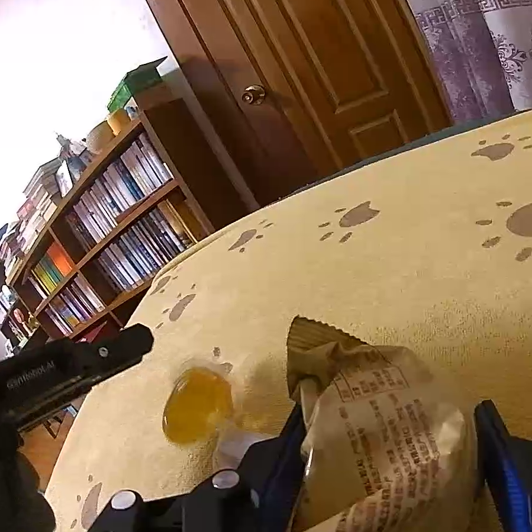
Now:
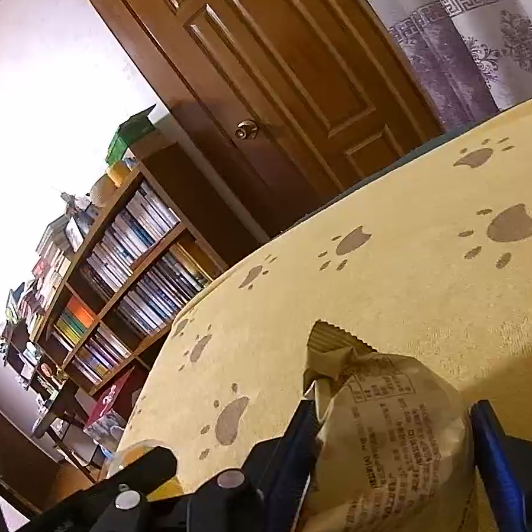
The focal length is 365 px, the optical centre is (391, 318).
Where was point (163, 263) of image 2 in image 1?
[149, 218]
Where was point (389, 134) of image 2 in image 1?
[397, 119]
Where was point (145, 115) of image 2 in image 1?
[154, 66]
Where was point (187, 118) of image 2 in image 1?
[197, 76]
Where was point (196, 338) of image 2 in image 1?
[177, 296]
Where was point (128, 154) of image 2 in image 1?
[130, 103]
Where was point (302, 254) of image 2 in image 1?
[301, 222]
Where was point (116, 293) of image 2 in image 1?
[98, 244]
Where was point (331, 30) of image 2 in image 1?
[356, 8]
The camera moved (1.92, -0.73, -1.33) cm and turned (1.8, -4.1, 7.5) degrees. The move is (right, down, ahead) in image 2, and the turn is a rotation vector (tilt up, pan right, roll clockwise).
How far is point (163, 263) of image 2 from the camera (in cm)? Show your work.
In image 1: (149, 218)
Lens distortion: too large to triangulate
Estimated depth ≈ 120.5 cm
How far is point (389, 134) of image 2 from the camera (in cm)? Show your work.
In image 1: (397, 119)
Lens distortion: too large to triangulate
Estimated depth ≈ 110.9 cm
